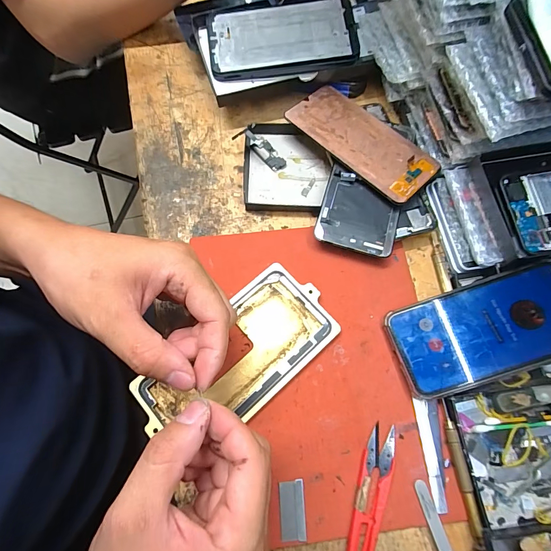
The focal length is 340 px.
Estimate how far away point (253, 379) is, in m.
0.282
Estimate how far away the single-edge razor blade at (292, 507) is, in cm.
25.2
